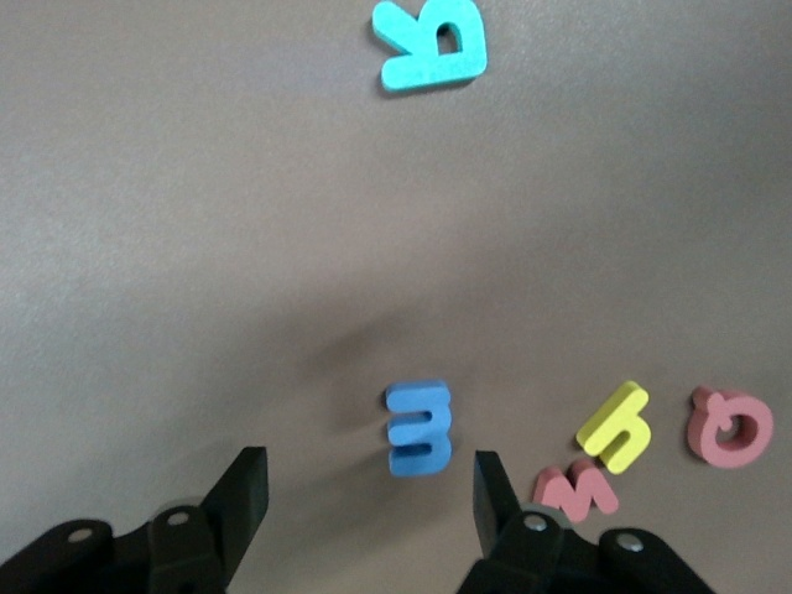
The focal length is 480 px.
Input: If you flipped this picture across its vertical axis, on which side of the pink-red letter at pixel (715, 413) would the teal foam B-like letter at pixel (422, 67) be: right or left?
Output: right
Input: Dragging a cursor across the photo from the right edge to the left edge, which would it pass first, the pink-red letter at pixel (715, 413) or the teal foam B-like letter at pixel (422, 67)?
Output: the pink-red letter
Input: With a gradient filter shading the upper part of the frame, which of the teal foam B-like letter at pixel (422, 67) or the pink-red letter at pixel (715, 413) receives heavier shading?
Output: the teal foam B-like letter
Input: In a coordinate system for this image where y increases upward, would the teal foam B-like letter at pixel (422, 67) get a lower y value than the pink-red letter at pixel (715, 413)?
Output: no
